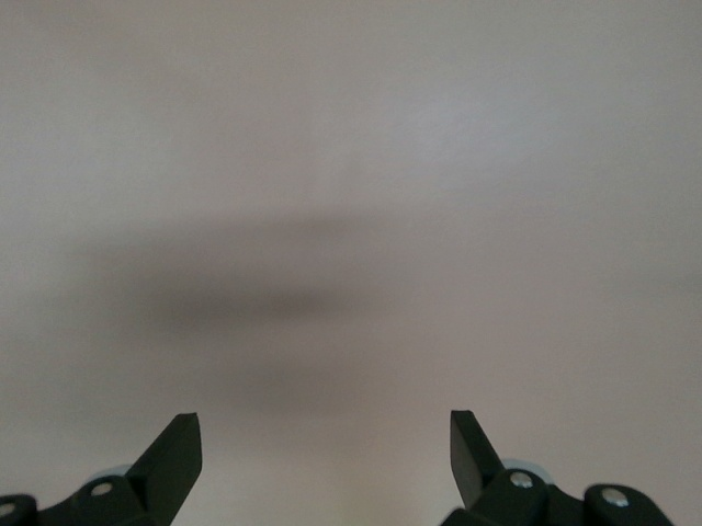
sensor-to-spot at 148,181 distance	21 inches
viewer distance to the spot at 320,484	24 inches
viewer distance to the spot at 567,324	21 inches
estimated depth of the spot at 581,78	18 inches
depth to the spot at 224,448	24 inches
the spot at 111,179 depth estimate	21 inches
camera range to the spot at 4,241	23 inches
